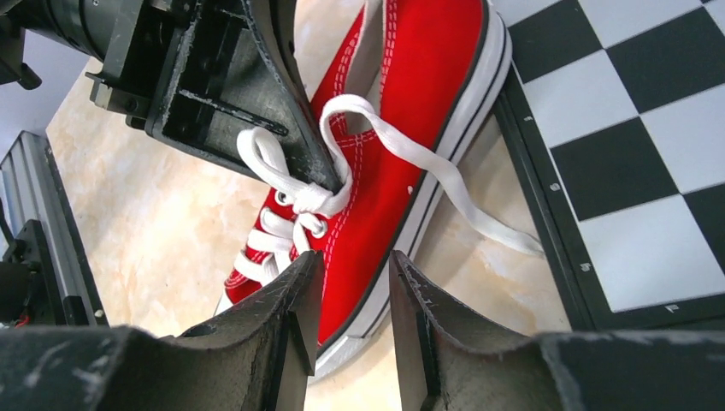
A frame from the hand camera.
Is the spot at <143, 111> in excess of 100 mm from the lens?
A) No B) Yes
B
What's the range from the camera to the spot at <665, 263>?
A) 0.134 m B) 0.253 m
A
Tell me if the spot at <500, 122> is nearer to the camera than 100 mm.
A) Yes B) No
B
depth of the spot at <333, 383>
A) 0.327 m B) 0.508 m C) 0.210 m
C
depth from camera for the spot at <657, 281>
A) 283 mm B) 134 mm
B
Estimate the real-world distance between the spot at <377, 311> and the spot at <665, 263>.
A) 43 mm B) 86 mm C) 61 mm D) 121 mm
D
